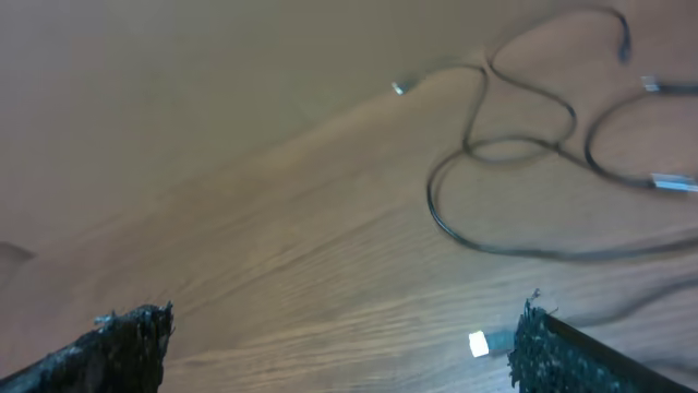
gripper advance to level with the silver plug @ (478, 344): 154 millimeters
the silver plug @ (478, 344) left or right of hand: right
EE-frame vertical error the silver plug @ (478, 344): down 175 millimeters
